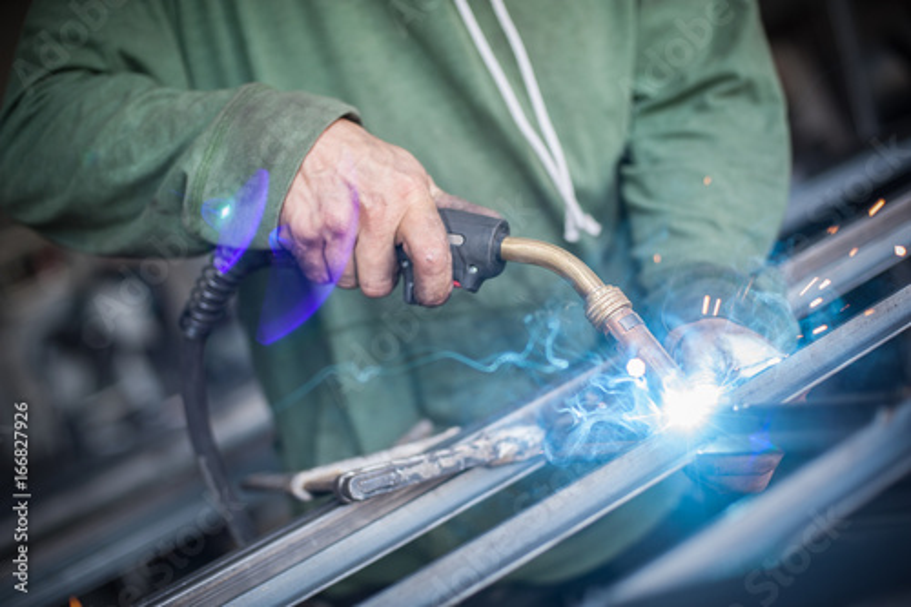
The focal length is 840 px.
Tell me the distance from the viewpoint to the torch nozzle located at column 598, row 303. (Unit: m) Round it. 0.54 m
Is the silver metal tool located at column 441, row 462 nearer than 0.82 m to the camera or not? yes
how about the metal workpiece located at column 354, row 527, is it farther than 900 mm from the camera no
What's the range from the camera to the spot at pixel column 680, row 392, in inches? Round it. 21 in
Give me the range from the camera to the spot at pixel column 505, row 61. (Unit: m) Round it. 0.75 m
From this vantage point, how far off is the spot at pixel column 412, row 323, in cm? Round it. 78 cm
